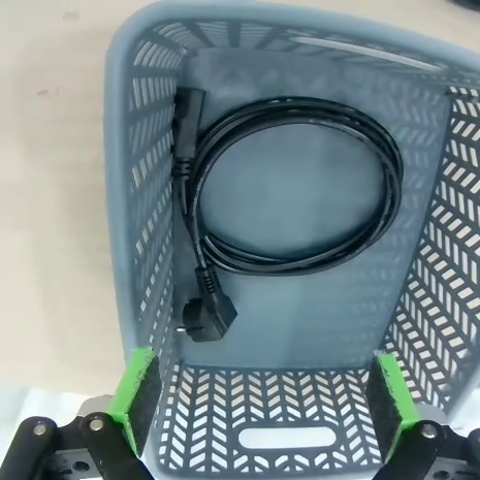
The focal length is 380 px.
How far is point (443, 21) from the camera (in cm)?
21.2
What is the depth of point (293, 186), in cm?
26.8
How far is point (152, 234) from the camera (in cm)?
20.1
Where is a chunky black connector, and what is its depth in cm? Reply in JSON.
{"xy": [208, 315], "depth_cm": 28.5}
